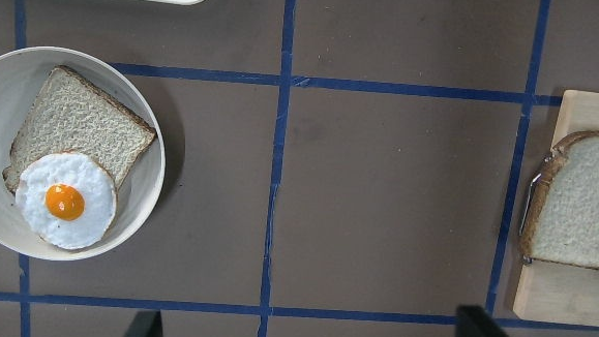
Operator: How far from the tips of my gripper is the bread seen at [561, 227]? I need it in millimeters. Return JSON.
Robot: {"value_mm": 404}
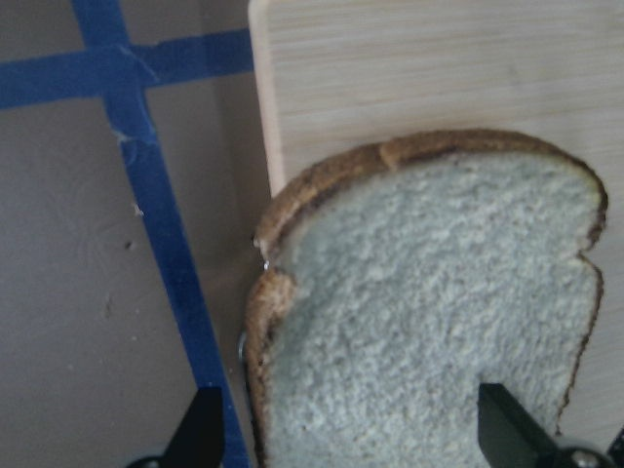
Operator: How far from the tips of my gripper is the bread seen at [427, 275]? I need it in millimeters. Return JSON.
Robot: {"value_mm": 66}
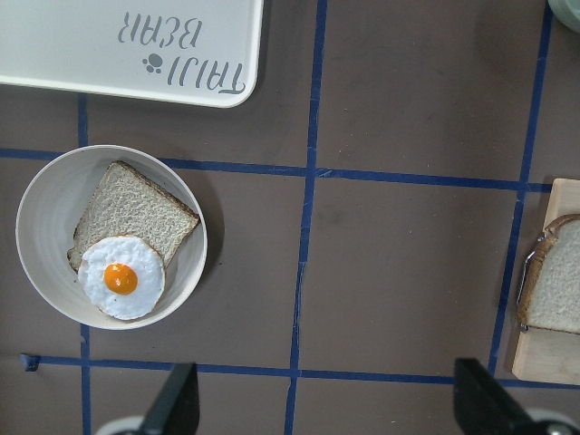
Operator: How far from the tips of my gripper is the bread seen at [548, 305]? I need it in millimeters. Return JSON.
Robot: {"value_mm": 408}
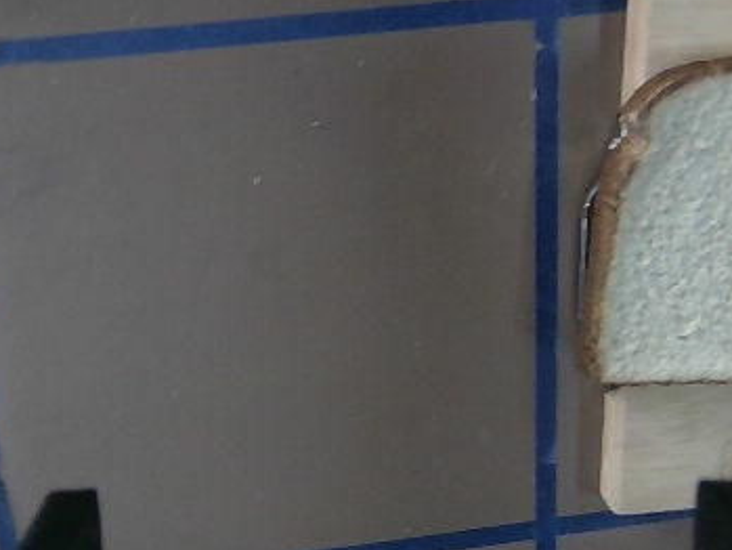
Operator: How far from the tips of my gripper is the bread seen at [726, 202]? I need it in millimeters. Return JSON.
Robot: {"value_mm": 269}
